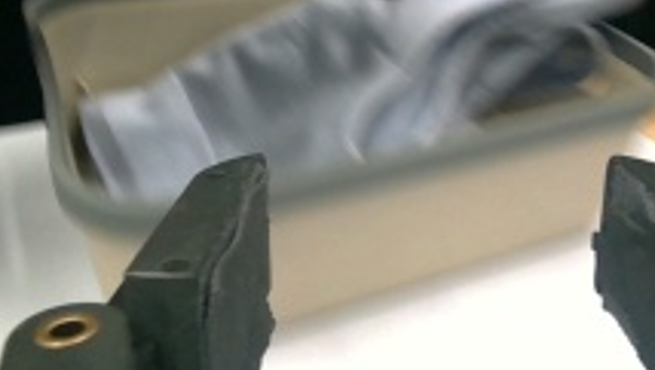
> Point (592,337) from point (4,191), distance? Report lengths in mm. Roughly is fine. Format: JSON
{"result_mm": 292}
> what depth is point (4,191) at
Report lengths in mm. Roughly is fine. Format: JSON
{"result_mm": 349}
> So how far away from us is point (592,337) in this picture? Report lengths in mm. Roughly is fine. Format: JSON
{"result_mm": 281}
> Along the viewing direction, how far away is point (65,102)? Report lengths in mm. Roughly is fine. Format: JSON
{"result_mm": 292}
> Depth to point (628,362), please. Report lengths in mm. Roughly is fine. Format: JSON
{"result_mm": 270}
> the depth at point (537,32)? Report lengths in mm. Roughly is fine. Format: JSON
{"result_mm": 302}
